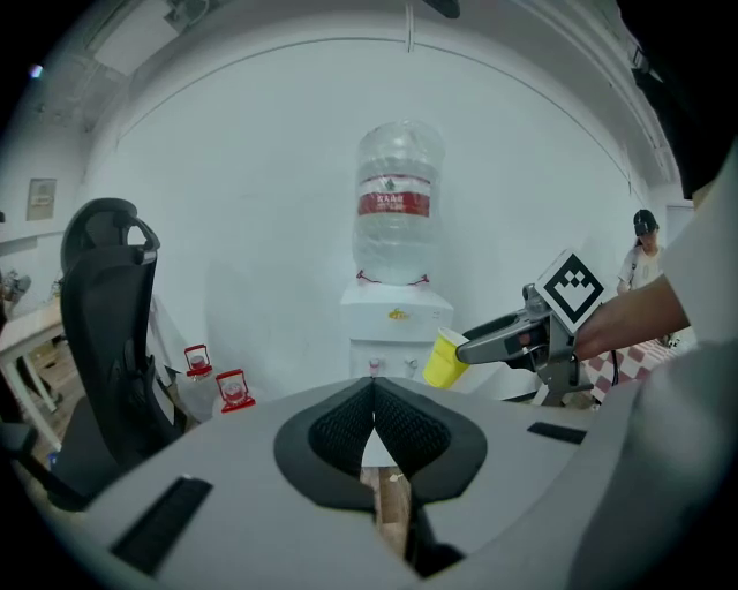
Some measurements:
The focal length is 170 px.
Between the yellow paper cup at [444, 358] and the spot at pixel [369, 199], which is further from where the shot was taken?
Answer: the spot at pixel [369, 199]
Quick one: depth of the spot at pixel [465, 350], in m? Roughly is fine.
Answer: 0.19 meters
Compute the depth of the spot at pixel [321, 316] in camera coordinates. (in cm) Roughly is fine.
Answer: 71 centimeters
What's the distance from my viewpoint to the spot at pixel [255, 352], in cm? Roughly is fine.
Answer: 75 centimeters
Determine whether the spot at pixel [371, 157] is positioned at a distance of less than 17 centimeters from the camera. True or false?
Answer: false
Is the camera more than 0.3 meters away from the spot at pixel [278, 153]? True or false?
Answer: true
